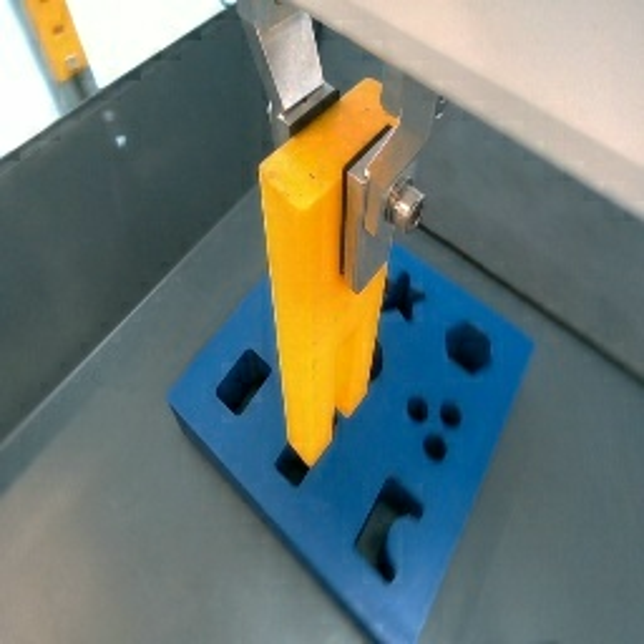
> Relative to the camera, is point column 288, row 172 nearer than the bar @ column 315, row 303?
Yes
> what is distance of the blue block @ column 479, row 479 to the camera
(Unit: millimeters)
292 mm
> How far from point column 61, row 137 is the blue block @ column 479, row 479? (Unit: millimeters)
393 mm
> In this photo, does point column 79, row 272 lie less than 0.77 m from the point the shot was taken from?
Yes
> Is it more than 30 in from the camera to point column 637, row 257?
No
